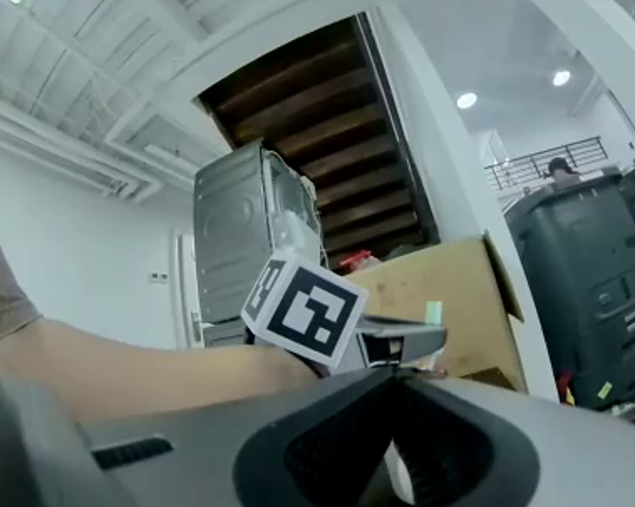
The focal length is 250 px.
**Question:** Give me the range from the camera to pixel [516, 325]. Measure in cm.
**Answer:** Roughly 58.8 cm.

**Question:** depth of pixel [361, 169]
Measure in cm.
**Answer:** It's roughly 204.3 cm from the lens.

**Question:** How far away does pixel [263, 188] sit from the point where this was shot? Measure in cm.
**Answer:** 116.0 cm.

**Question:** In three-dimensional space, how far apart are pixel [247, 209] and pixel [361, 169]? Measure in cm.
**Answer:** Roughly 120.8 cm in a straight line.

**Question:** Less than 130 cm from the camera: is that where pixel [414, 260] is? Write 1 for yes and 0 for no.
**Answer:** 1

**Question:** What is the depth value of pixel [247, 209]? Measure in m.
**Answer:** Roughly 1.175 m.

